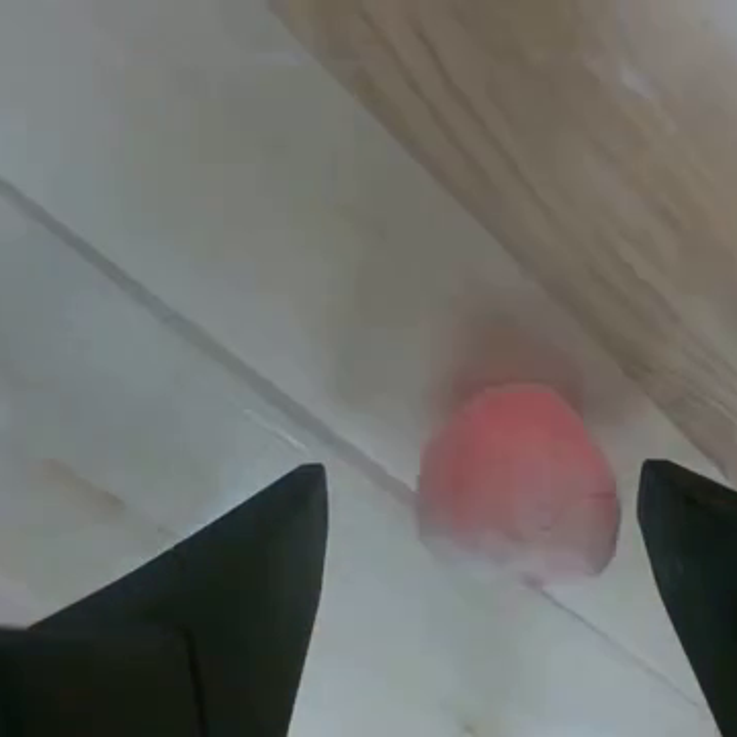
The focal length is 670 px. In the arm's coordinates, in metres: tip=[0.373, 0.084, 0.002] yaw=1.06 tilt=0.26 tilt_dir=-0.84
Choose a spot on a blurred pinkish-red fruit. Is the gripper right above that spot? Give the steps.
Blurred pinkish-red fruit: at (521, 482)
Where the gripper would land: (485, 484)
Error right in the picture ≈ 0.004 m
Error up in the picture ≈ 0.007 m
Picture right, in the arm's axes = (cos(yaw), sin(yaw)) = (cos(1.06), sin(1.06)) = (0.489, 0.872)
Picture up, in the arm's axes = (-sin(yaw), cos(yaw)) = (-0.872, 0.489)
Move = error right * picture right + error up * picture up = 0.004 * (0.489, 0.872) + 0.007 * (-0.872, 0.489) = (-0.004, 0.007) m
Goal = tip + move = (0.373, 0.084) + (-0.004, 0.007) = (0.369, 0.091) m
Distance to move = sqrt((-0.004)^2 + 0.007^2) = 0.008 m
Lined up (within 0.02 m)? 0.008 < 0.02, so yes
